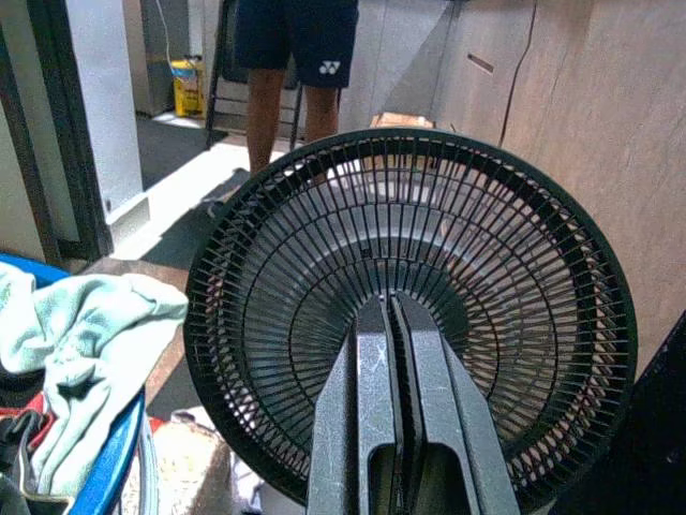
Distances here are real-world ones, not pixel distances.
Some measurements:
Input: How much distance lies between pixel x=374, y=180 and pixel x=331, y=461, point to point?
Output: 26.5 cm.
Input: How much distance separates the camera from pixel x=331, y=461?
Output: 6.8 cm.
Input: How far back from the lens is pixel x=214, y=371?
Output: 34.1 cm.
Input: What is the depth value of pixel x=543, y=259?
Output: 31.1 cm.
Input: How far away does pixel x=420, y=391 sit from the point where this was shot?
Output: 7.6 cm.
